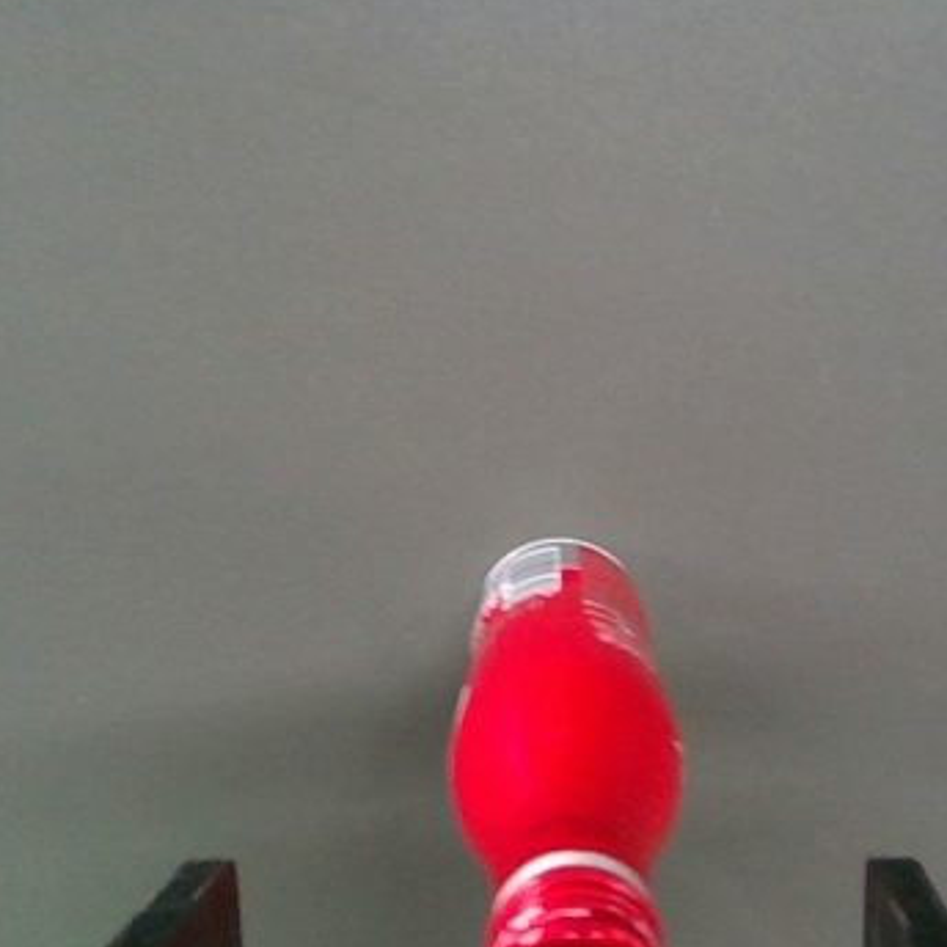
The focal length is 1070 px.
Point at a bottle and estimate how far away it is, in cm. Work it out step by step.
Position in the image: (568, 744)
Opposite edges: (455, 805), (675, 805)
Size in pixels = 675 - 455 = 220 px
Real size ~ 4.7 cm
Depth = focal length * real size / size in pixels = 1070 * 4.7 / 220 = 22.9 cm
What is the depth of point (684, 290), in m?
0.32
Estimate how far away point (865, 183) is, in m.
0.32
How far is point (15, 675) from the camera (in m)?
0.33
